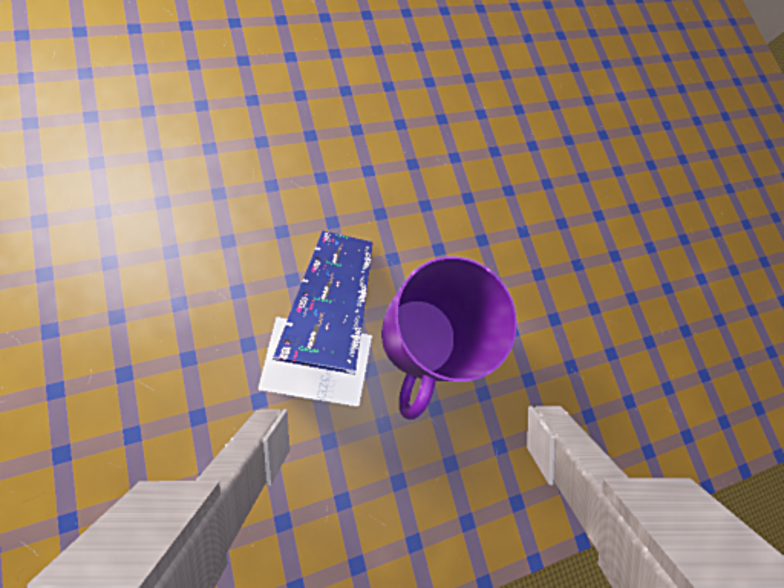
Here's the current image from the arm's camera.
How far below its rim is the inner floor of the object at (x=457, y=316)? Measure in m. 0.12 m
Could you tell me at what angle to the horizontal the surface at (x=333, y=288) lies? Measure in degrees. 40 deg
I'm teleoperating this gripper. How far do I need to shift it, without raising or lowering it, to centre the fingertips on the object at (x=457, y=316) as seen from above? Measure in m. 0.09 m
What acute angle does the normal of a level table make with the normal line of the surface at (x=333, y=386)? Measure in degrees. 0 deg
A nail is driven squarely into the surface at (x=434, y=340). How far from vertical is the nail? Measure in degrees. 0 deg
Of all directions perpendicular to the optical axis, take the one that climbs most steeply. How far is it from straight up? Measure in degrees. 73 deg
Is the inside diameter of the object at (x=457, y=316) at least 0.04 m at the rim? yes
